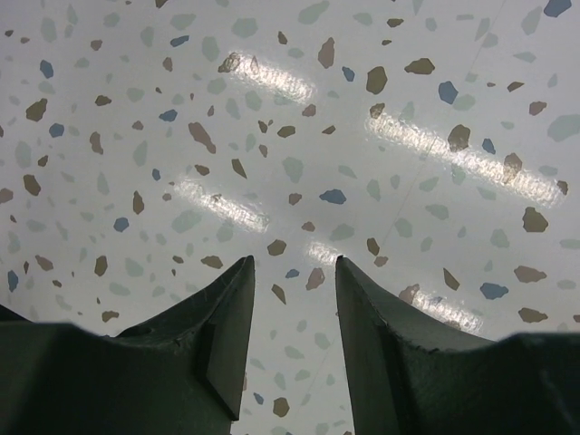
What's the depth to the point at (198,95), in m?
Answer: 0.279 m
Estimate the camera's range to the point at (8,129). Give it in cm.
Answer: 31.8 cm
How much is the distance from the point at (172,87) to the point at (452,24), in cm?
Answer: 21.1 cm
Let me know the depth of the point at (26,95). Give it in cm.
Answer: 31.0 cm
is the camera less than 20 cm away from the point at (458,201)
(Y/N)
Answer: N
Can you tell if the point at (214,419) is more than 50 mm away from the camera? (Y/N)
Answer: Y
